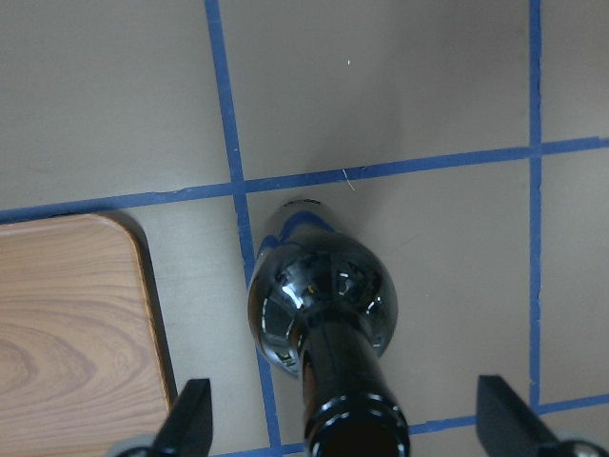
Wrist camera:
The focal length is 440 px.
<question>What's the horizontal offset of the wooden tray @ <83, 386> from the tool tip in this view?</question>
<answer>20.1 cm to the left</answer>
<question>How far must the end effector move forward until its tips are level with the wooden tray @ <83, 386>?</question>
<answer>approx. 20.1 cm</answer>
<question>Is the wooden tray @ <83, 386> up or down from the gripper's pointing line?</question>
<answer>down</answer>
